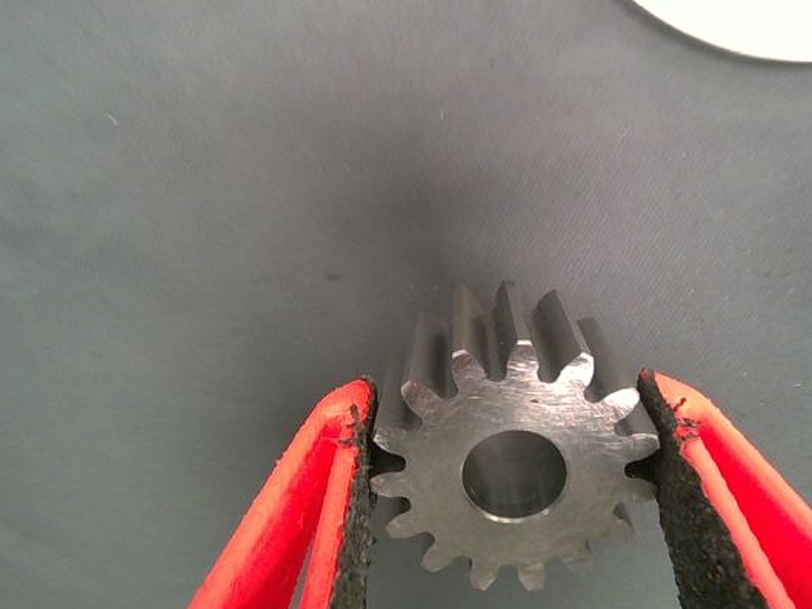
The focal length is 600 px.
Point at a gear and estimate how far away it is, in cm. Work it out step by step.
Position in the image: (514, 419)
Opposite edges: (376, 431), (657, 441)
Size in pixels = √((657 - 376)² + (441 - 431)²) = 281 px
Physical size ≈ 3.8 cm
Distance = focal length × physical size / size in pixels = 600 × 3.8 / 281 = 8.1 cm
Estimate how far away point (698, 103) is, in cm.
13.5
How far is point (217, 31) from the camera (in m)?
0.132
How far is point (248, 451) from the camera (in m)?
0.160
